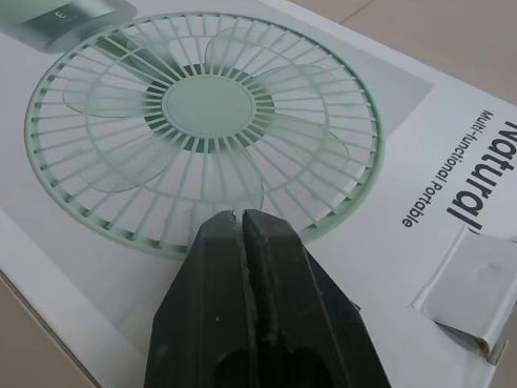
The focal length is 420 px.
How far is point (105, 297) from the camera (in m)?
0.091
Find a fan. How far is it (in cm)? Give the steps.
Position in the image: (171, 120)
Opposite edges: (27, 151), (375, 111)
Size in the image = sqrt((375 - 27)^2 + (151 - 111)^2) = 350 px
Physical size: about 10.5 cm
Distance from the camera = focal length * physical size / size in the image = 420 * 10.5 / 350 = 12.6 cm
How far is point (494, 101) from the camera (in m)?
0.138
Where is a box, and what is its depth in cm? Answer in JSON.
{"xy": [34, 62], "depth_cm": 13.7}
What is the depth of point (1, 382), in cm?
15.7
